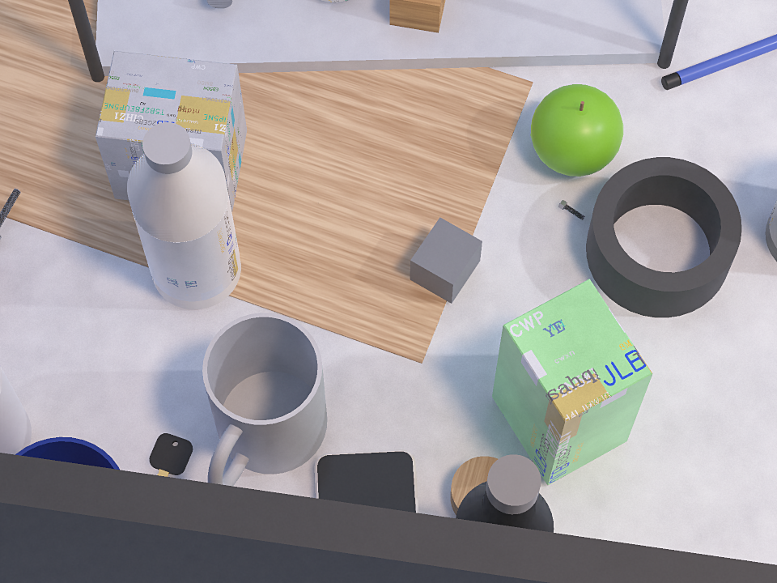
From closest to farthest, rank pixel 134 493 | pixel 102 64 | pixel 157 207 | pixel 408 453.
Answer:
pixel 134 493, pixel 157 207, pixel 408 453, pixel 102 64

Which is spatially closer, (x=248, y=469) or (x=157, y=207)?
(x=157, y=207)

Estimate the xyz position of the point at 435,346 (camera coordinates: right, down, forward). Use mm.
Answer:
(34, 40, 1291)

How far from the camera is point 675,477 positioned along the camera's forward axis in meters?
1.253

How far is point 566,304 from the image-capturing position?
3.795ft

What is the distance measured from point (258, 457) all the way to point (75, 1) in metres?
0.346

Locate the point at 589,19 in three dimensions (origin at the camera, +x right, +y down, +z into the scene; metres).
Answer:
(0.154, -0.208, 1.379)

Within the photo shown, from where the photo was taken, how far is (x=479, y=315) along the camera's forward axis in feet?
4.268

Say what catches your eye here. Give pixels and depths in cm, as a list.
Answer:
- mug (264,387): 127.5 cm
- key (170,454): 125.6 cm

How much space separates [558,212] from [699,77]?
15.7 cm

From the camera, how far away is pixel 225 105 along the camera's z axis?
1.254m

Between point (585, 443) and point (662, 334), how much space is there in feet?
0.436

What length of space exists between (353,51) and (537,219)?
191 millimetres

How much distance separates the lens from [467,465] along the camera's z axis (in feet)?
4.050

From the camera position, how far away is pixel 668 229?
132.8 cm

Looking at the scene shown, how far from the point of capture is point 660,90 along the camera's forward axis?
1374 millimetres

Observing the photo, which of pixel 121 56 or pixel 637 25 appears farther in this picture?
pixel 637 25

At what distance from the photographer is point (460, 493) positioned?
1.227 meters
